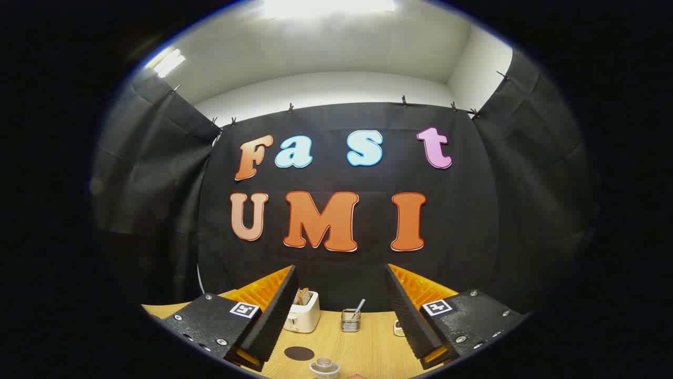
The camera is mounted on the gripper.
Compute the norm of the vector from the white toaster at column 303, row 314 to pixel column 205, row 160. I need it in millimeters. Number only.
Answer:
1338
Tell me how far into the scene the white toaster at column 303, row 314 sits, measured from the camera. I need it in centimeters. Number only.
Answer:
42.1
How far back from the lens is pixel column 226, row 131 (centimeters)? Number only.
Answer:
113.2
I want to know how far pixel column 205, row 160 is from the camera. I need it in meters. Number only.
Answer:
1.009
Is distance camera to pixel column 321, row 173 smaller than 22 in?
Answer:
no
